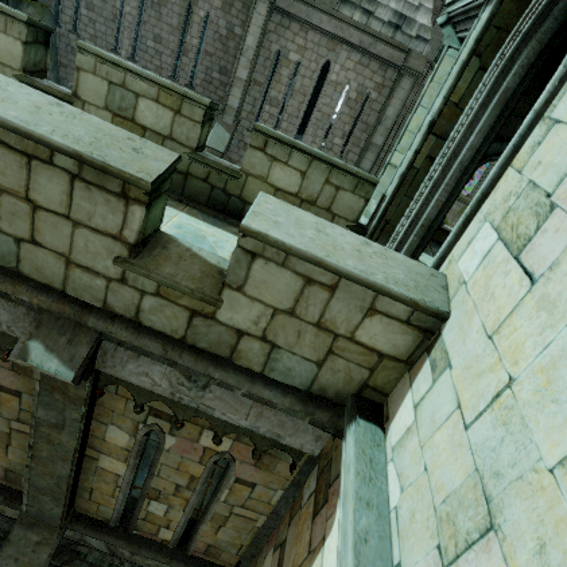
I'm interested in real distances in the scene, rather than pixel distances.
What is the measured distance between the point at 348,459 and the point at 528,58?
4.87m

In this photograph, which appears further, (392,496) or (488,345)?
(392,496)

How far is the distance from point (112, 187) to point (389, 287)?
2486 millimetres

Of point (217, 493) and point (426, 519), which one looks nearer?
point (426, 519)

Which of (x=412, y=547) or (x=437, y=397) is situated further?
(x=437, y=397)

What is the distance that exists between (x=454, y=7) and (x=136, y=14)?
2038cm

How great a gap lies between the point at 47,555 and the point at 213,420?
12.3 feet

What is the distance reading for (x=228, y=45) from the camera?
74.2 ft

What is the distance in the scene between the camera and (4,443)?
5946 millimetres

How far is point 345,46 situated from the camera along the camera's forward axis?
1880 cm

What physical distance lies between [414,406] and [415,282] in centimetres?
109

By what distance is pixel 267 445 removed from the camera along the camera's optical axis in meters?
5.09

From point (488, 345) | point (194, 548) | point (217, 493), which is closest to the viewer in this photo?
point (488, 345)

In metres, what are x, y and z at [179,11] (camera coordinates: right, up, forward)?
(-5.10, 13.34, 22.30)

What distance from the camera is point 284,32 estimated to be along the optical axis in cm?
1895

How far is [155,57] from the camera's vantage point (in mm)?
23426

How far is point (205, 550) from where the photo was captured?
6445 mm

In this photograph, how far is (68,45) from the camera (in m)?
23.8

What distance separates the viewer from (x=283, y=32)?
19.0 metres

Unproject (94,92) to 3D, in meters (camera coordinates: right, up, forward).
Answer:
(-2.84, 2.86, 6.75)

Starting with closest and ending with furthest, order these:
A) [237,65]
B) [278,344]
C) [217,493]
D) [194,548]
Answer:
[278,344]
[217,493]
[194,548]
[237,65]

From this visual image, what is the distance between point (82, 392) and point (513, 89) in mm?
6144

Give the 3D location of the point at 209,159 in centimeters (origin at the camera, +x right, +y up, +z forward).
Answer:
(-116, 192, 695)
